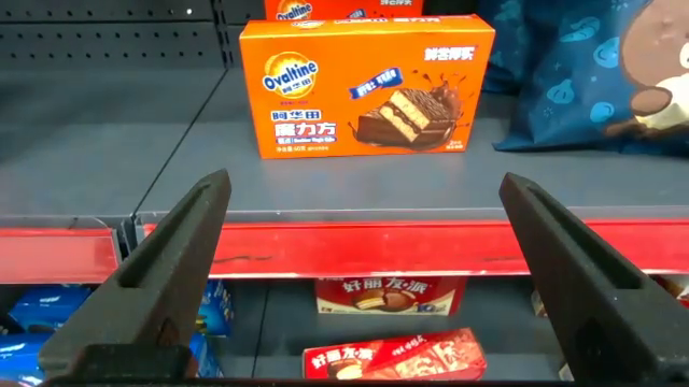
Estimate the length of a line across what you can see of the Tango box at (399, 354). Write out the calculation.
True size ≈ 24.5 cm
Edge pixels: (304, 354), (482, 354)
Apparent size = 482 − 304 = 178 px
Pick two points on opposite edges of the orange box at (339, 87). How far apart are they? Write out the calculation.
True size ≈ 17.8 cm
Edge pixels: (248, 89), (480, 84)
Apparent size = √((480 − 248)² + (89 − 84)²) = 232 px
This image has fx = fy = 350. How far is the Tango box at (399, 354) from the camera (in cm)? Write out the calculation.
Distance = focal length × true size / apparent size = 350 × 24.5 / 178 = 48.2 cm
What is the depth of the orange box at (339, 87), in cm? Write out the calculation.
Distance = focal length × true size / apparent size = 350 × 17.8 / 232 = 26.9 cm
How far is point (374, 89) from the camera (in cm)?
27.0
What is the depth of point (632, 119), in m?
0.270
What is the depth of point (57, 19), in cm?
44.1
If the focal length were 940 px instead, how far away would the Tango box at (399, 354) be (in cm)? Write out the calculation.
Distance = focal length × true size / apparent size = 940 × 24.5 / 178 = 129.4 cm
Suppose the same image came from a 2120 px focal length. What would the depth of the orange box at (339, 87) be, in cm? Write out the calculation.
Distance = focal length × true size / apparent size = 2120 × 17.8 / 232 = 162.7 cm
